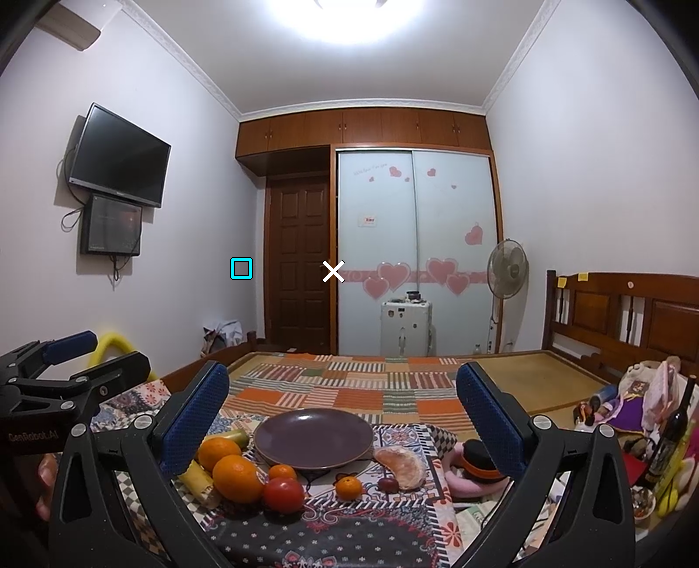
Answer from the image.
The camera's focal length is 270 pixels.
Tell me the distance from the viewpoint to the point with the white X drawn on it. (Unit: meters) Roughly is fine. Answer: About 2.3 metres from the camera.
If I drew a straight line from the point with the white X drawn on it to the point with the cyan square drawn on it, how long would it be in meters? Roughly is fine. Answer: approx 1.1 metres
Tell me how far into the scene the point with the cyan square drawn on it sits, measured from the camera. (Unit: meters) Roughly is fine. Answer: Looks like 2.7 metres.
